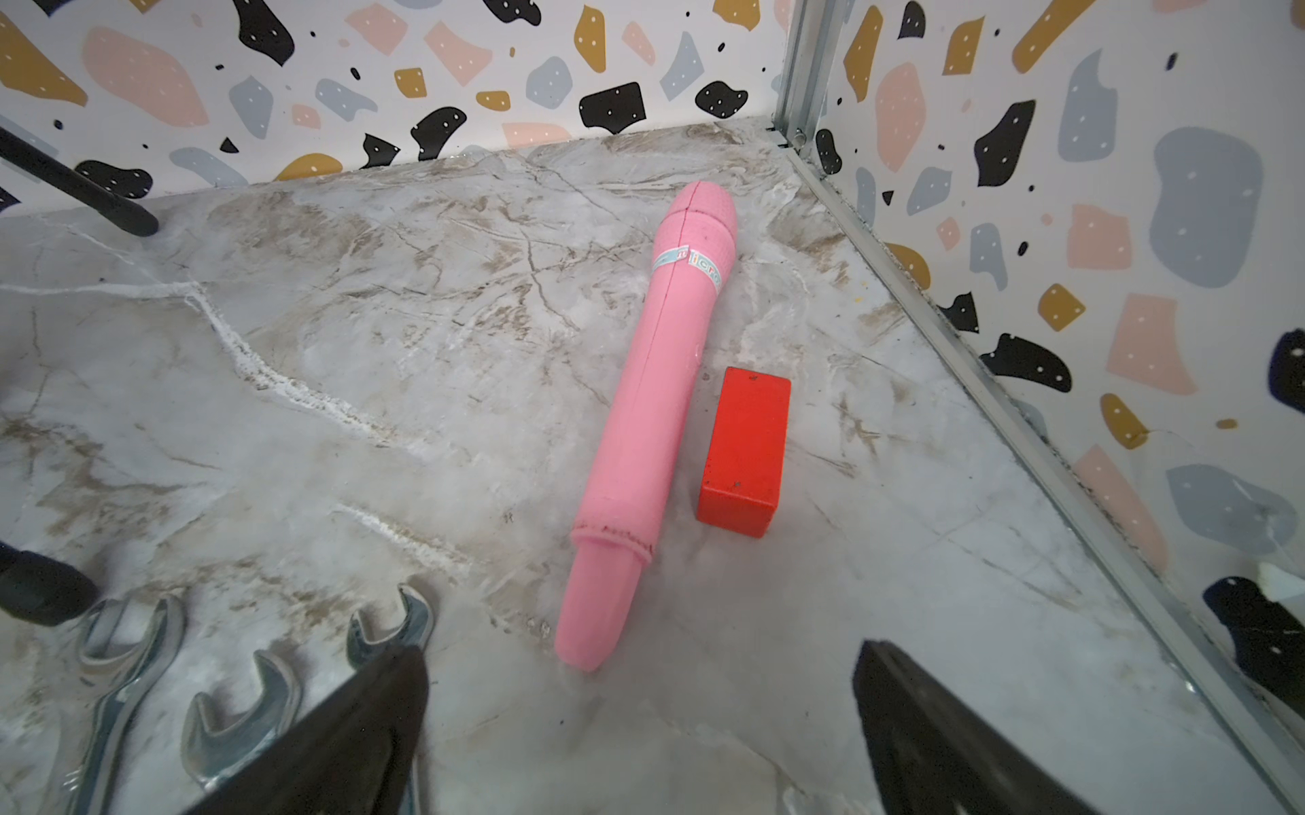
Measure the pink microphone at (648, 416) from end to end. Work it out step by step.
Actual size: about 22.4 cm
Edges: (577, 666), (715, 184)
Apparent size = sqrt((715 - 577)^2 + (666 - 184)^2) = 501 px
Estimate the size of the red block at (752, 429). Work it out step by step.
Actual size: about 6.2 cm
Edges: (731, 530), (765, 374)
Apparent size = sqrt((765 - 731)^2 + (530 - 374)^2) = 160 px
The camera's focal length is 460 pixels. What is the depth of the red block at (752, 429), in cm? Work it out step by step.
Distance from the camera = focal length * actual size / apparent size = 460 * 6.2 / 160 = 17.8 cm
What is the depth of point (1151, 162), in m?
0.200
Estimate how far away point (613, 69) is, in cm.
38.2
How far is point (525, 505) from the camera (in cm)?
19.6
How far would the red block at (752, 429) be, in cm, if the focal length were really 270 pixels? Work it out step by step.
Distance from the camera = focal length * actual size / apparent size = 270 * 6.2 / 160 = 10.5 cm
